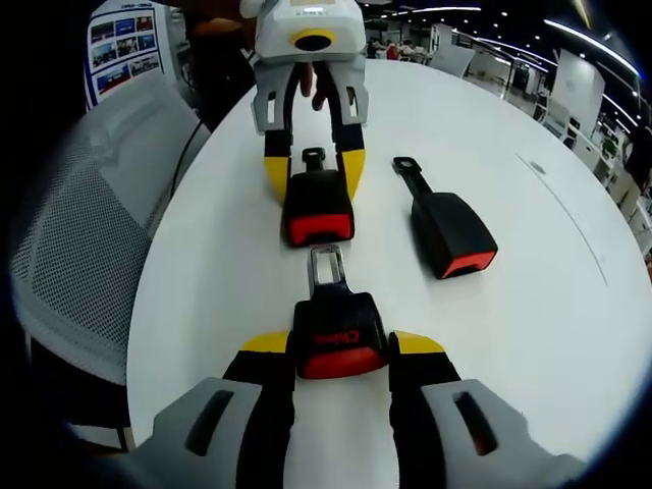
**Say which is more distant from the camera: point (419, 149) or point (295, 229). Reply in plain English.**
Out of point (419, 149) and point (295, 229), the one further from the camera is point (419, 149).

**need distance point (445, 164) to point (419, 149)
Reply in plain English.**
Measured point to point, point (445, 164) and point (419, 149) are 4.5 centimetres apart.

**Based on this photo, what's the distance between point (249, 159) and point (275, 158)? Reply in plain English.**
A string stretched from point (249, 159) to point (275, 158) would measure 12.3 centimetres.

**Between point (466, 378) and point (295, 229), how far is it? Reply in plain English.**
The distance of point (295, 229) from point (466, 378) is about 16.0 centimetres.

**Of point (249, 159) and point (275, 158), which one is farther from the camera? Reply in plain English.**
Given point (275, 158) and point (249, 159), the farther one from the lens is point (249, 159).

